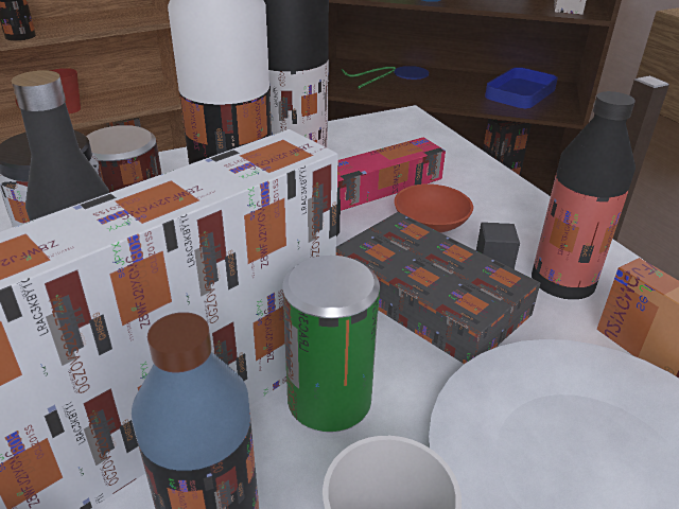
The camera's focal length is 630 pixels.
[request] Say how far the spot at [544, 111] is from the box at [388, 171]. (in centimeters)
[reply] Approximately 100.4 cm.
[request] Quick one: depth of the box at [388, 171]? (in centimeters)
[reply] Approximately 73.6 cm.
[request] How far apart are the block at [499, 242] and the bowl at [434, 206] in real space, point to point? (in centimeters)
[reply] Approximately 13.8 cm.
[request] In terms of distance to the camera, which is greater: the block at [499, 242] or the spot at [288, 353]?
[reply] The block at [499, 242].
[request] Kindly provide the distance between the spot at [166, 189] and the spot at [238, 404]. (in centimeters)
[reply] Approximately 14.1 cm.
